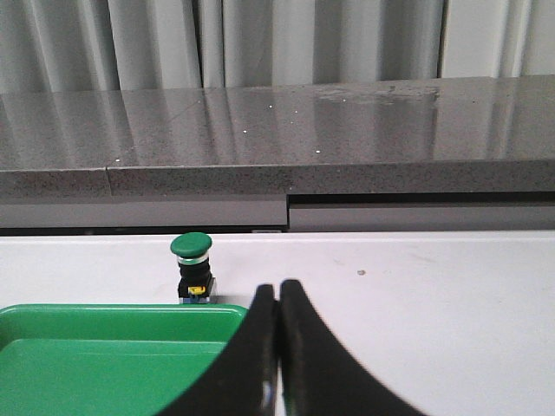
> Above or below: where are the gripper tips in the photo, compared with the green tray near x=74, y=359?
above
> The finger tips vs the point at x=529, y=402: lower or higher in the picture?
higher
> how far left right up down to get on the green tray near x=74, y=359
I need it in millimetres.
left 178, then down 190
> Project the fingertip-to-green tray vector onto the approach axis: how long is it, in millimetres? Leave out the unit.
201
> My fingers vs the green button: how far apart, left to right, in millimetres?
left 81
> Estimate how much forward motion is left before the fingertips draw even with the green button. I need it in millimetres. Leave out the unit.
256
